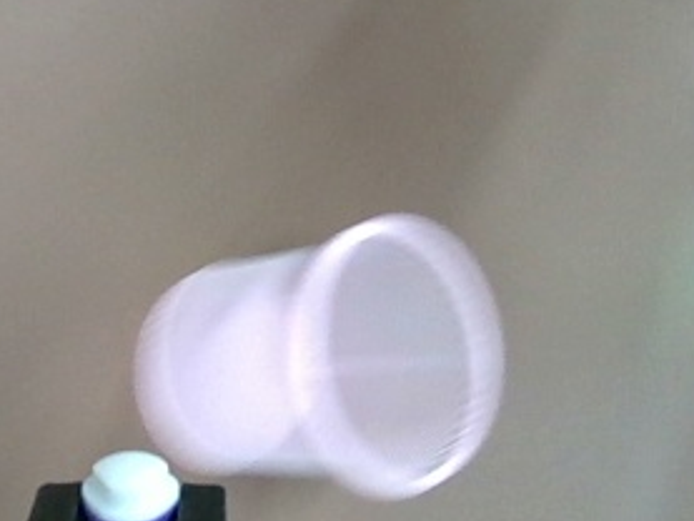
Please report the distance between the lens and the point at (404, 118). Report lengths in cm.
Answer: Around 51.4 cm.
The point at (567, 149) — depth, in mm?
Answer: Around 616 mm.
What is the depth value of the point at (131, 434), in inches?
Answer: Around 14.6 in.
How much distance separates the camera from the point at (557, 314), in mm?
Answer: Around 579 mm.
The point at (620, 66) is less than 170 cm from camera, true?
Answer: Yes.
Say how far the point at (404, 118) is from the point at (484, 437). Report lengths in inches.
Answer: Around 6.6 in.
